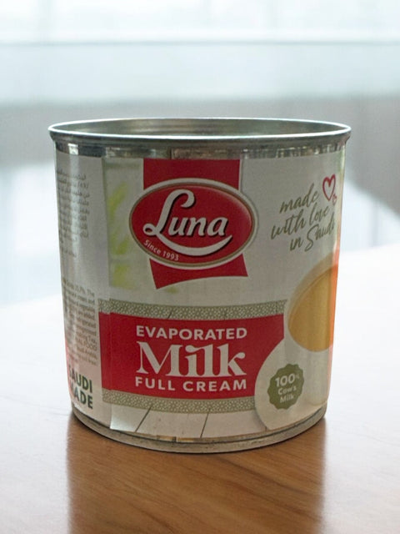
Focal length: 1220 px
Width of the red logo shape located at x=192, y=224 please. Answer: Just about 26mm.
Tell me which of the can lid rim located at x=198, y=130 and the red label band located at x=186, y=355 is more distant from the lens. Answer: The can lid rim, it's more distant.
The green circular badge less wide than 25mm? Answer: Yes.
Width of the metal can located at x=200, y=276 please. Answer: Close to 59mm.
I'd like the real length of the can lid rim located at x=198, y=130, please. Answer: Maybe 76mm.
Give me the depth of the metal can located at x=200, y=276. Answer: 258mm or so.
